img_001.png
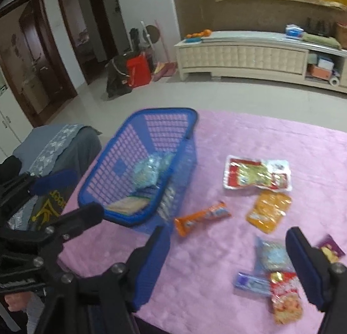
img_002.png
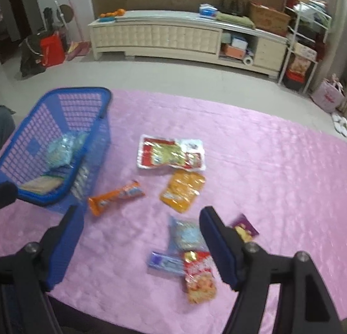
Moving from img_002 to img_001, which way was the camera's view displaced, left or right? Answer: left
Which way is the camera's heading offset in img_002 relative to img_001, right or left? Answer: right
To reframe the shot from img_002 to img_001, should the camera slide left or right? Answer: left
